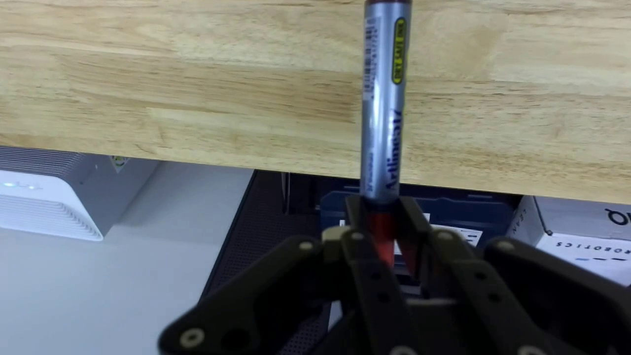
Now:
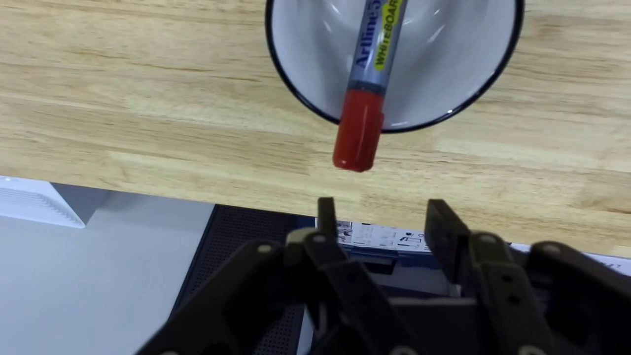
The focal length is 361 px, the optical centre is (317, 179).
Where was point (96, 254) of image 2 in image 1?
[112, 269]
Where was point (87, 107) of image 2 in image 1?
[135, 53]
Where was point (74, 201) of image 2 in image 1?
[94, 210]
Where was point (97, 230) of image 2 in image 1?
[114, 246]
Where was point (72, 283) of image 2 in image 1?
[86, 299]
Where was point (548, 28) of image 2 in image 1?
out of view
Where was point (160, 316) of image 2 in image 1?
hidden
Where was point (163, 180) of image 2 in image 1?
[201, 141]
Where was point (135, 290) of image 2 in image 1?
[151, 306]
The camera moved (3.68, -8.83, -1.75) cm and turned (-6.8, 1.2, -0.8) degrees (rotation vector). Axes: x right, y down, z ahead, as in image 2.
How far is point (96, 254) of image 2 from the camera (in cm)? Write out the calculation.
In image 1: (112, 269)
Lens distortion: small
Without the rotation = (112, 269) rotated by (6.8, -1.2, 0.8) degrees = (106, 223)
Shift in y = 223 - 254 = -31 px
Pixels from centre = 223 - 179 = 44 px
Depth = (focal length · move down - pixels from centre · move ahead) / shift = (361 · (-8.83) - 44 · (-1.75)) / (-31) = (-3187.63 - (-77)) / (-31) = -3110.63 / (-31) = 100.3 cm
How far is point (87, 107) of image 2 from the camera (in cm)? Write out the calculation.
In image 1: (135, 53)
Lens distortion: small
Without the rotation = (135, 53) rotated by (6.8, -1.2, 0.8) degrees = (118, -2)
Shift in y = -2 - 107 = -109 px
Pixels from centre = -2 - 179 = -181 px
Depth = (focal length · move down - pixels from centre · move ahead) / shift = (361 · (-8.83) - (-181) · (-1.75)) / (-109) = (-3187.63 - 316.75) / (-109) = -3504.38 / (-109) = 32.2 cm
